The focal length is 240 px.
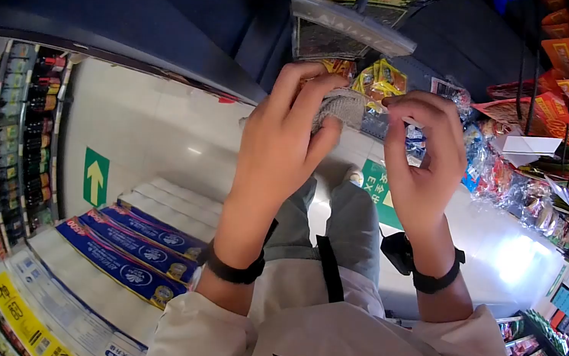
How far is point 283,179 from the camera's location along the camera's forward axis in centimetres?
18.3

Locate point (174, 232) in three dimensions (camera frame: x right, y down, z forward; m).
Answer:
(-0.450, 0.217, 0.860)

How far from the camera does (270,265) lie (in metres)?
0.440

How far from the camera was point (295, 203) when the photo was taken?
2.757 feet

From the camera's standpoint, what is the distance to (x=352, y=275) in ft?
1.500

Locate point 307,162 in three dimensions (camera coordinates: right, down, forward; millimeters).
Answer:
(18, -12, 183)

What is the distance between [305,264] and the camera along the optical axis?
43.4 centimetres

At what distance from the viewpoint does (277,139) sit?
0.163 meters

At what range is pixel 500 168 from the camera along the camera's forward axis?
870 millimetres

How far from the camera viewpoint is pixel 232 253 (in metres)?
0.214

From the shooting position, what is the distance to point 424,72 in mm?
858
